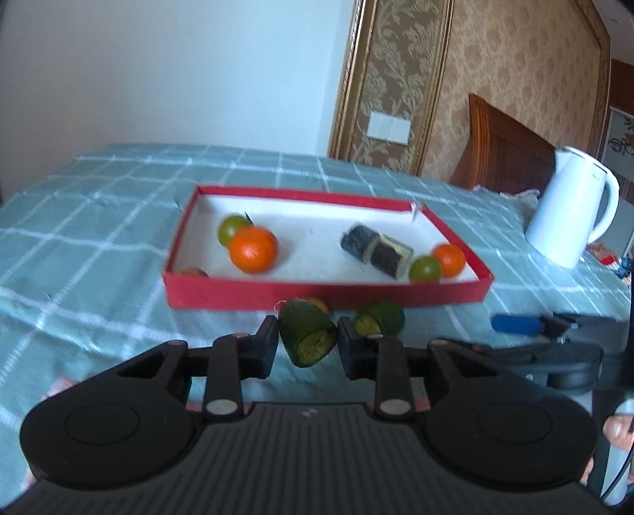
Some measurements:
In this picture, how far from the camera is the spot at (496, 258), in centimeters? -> Roughly 39.5 cm.
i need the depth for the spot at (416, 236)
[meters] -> Roughly 0.394 m.
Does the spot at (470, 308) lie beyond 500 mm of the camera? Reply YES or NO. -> NO.
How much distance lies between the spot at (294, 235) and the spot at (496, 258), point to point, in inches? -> Roughly 12.4 in.
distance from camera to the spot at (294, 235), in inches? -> Roughly 13.1 in.
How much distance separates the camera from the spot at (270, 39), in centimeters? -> Roughly 73.4 cm.
